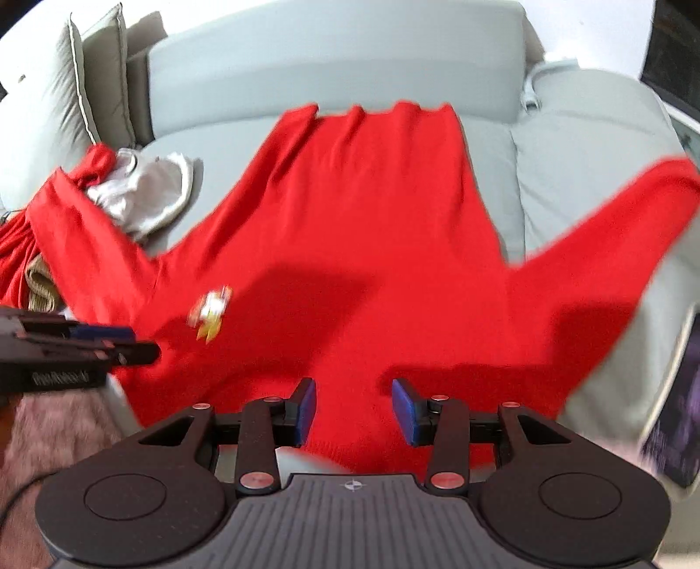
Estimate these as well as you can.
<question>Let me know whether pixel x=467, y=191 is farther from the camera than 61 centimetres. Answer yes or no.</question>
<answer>no</answer>
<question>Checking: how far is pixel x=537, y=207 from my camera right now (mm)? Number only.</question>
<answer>343</answer>
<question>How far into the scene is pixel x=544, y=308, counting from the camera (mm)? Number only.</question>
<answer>241</answer>
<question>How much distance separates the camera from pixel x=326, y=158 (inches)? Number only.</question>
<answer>16.7</answer>
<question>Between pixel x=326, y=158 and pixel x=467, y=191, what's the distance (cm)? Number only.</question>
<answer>20.0</answer>
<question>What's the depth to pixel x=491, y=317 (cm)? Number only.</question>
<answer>24.3</answer>
